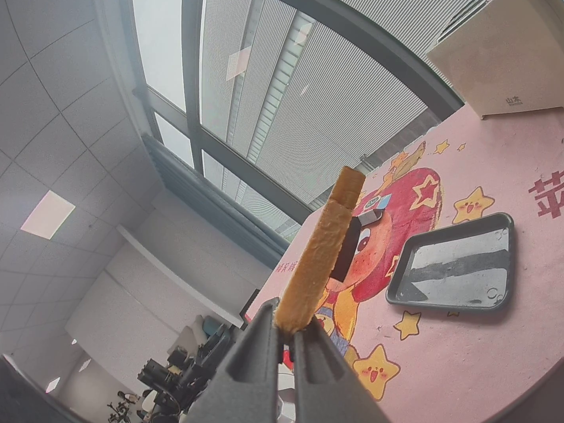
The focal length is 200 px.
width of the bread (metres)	0.013
